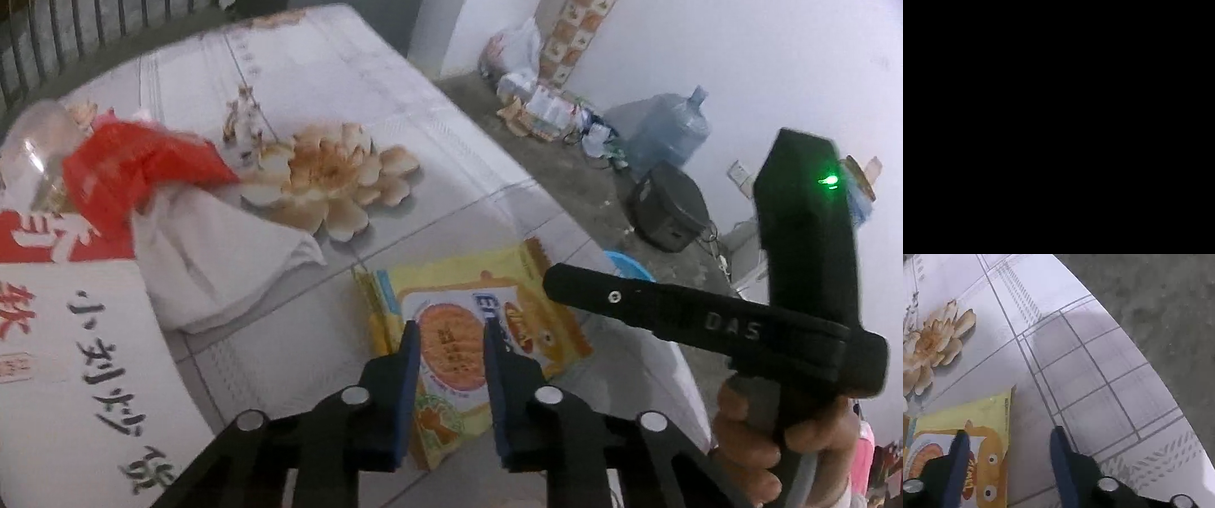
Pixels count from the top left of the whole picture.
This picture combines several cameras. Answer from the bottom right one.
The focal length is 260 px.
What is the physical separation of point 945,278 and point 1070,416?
0.23 metres

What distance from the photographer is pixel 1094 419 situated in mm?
129

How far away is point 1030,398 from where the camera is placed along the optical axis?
0.15m

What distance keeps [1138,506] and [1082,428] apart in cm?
6.1

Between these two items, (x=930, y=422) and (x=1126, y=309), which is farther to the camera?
(x=1126, y=309)

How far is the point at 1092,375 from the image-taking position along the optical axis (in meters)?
0.14

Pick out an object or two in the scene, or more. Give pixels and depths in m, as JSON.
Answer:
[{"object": "table", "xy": [1095, 365], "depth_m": 0.142}]

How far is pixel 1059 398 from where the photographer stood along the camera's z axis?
14.2 cm

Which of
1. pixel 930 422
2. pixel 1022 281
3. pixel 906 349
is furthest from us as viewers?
pixel 906 349

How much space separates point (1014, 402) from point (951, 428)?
0.164 ft

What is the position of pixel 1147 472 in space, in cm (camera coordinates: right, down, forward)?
(4.1, 4.1, 10.8)

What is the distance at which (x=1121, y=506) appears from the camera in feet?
0.23

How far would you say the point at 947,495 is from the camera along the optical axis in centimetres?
7.2

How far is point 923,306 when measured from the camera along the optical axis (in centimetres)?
26.5

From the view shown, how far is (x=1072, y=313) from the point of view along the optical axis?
0.17 meters

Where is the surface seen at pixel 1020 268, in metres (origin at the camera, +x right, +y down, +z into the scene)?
(-0.031, -0.097, 0.209)

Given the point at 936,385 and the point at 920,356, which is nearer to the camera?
the point at 936,385

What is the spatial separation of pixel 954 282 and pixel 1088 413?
212 millimetres
